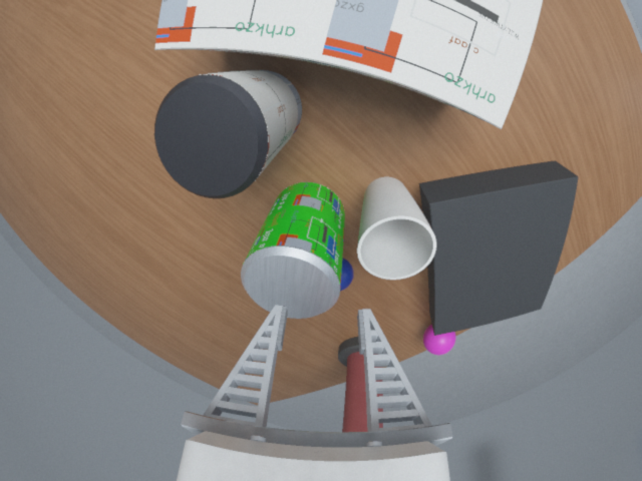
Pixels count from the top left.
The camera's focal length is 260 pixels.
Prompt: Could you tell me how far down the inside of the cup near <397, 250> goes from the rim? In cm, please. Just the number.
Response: 8.1

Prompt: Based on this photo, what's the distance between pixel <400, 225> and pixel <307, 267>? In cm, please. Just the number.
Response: 11.6

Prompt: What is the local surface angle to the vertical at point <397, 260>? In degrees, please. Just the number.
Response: 4

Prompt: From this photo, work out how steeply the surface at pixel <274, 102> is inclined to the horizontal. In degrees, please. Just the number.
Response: 90

